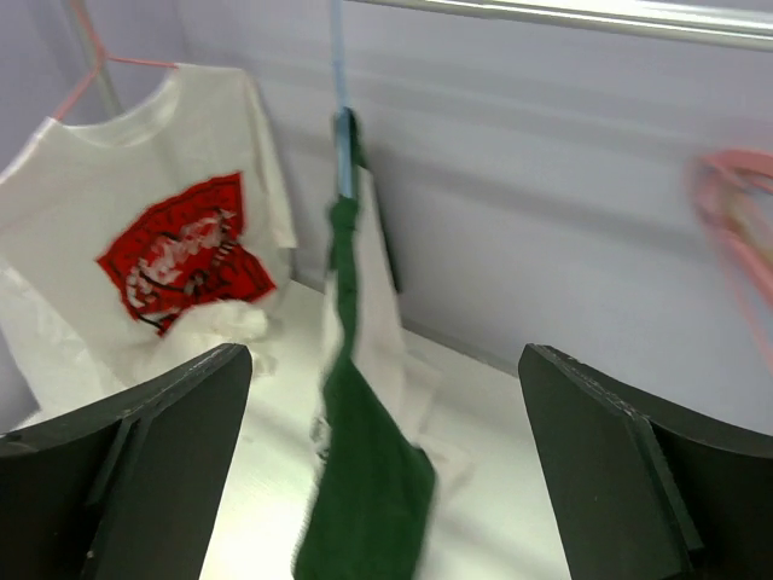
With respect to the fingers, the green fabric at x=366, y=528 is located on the left.
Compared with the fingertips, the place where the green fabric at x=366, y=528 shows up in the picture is lower.
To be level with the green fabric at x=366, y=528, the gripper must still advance 0.027 meters.
